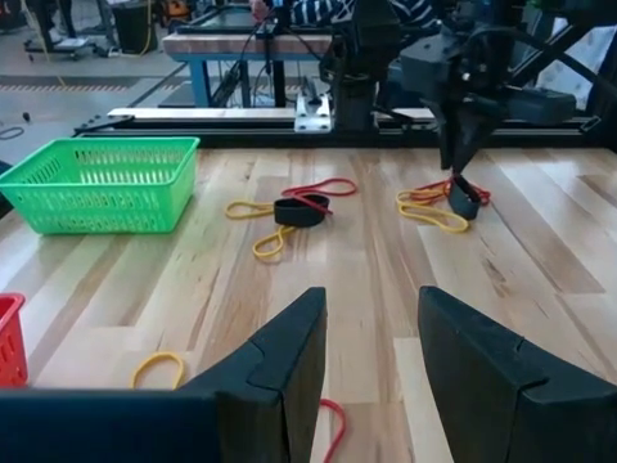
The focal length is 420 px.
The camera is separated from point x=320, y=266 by 348 mm.
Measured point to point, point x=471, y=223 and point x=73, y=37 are 6366 mm apart.
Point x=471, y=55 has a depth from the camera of 320 mm.
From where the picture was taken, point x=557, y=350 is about 263 mm away.
